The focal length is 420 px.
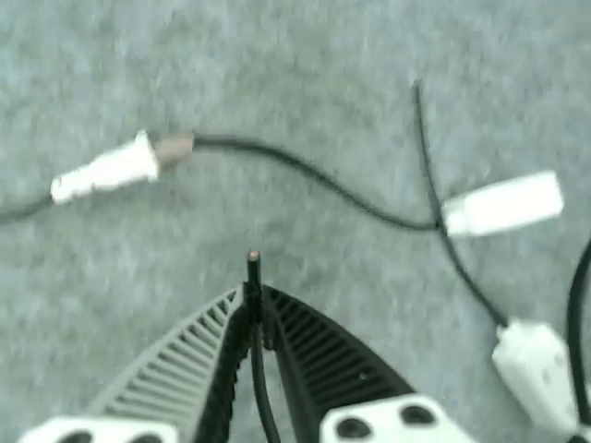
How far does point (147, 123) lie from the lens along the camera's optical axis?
0.147 metres

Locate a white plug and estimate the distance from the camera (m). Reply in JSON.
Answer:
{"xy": [106, 168], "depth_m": 0.138}

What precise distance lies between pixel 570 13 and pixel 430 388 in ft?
0.615

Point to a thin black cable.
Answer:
(254,278)

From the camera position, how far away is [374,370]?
8.7 cm

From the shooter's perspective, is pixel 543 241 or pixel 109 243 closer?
pixel 109 243

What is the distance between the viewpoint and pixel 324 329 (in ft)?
0.327

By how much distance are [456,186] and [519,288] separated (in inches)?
2.26

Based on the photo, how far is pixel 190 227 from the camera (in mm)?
151

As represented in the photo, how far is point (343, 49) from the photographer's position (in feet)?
0.545

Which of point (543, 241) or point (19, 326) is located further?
point (543, 241)

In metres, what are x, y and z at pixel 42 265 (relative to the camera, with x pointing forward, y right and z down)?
(0.137, -0.079, 0.015)

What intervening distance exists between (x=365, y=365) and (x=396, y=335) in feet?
0.313

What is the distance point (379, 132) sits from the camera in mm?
171

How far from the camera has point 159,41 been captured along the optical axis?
14.8cm

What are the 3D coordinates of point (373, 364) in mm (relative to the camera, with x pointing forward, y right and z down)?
(88, 18, 31)

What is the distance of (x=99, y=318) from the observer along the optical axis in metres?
0.141

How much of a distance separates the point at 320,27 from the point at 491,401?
179 mm
